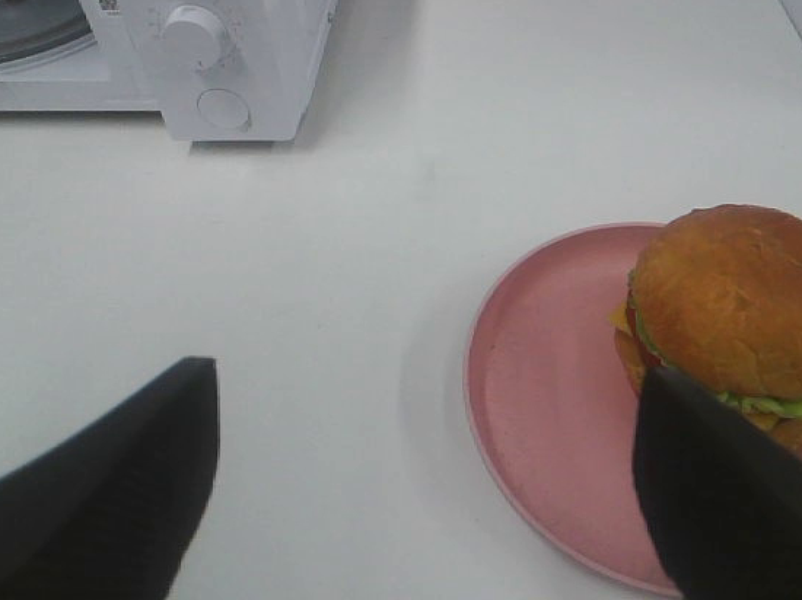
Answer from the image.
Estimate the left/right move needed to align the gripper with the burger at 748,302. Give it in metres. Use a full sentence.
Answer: The lateral shift required before the jaws line up with the burger at 748,302 is 0.134 metres right.
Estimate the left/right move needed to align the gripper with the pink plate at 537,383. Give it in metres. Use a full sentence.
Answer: The lateral shift required before the jaws line up with the pink plate at 537,383 is 0.060 metres right.
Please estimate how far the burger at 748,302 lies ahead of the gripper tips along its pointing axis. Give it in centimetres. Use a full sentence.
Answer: Along the gripper's pointing direction, the burger at 748,302 lies ahead of the fingertips by 17.0 centimetres.
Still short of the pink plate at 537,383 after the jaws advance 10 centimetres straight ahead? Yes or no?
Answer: Yes.
